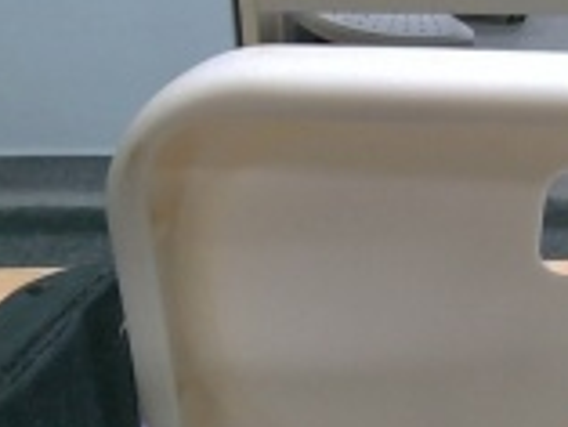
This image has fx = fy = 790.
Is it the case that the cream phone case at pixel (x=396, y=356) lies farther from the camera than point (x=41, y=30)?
no
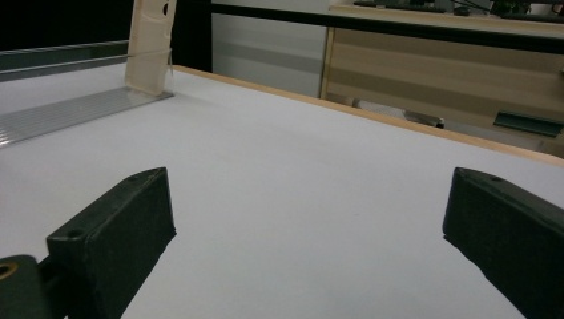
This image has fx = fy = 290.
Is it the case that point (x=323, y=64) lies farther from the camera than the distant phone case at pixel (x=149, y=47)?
yes
